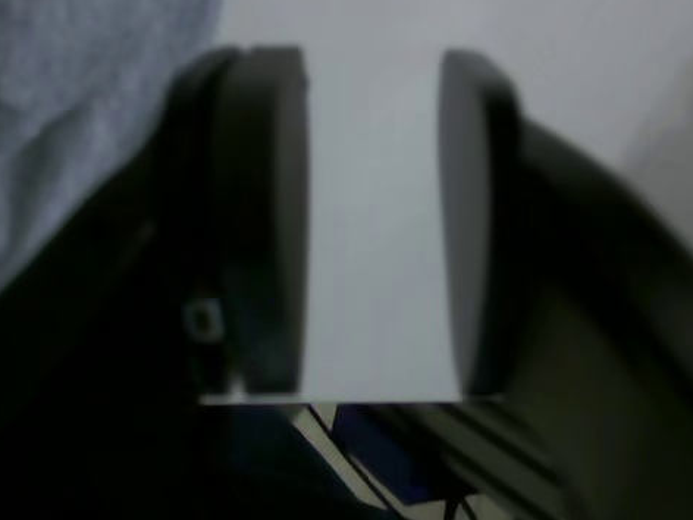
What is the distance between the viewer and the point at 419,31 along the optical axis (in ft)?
0.840

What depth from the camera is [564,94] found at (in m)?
0.312

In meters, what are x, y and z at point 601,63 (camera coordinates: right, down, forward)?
(0.104, -0.080, 0.319)

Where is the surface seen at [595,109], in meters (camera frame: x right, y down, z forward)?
(0.104, -0.063, 0.327)

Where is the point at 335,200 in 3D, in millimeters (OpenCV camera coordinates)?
(-3, -20, 260)

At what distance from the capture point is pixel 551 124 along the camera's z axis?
1.026 ft

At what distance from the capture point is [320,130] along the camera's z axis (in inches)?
9.72

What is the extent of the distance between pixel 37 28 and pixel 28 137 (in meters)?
0.026

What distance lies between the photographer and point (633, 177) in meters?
0.359

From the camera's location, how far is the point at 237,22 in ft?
0.709

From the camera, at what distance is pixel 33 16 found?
183 millimetres

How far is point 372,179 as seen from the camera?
0.267 metres

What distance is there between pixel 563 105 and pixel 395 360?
4.70 inches

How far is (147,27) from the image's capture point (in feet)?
0.659
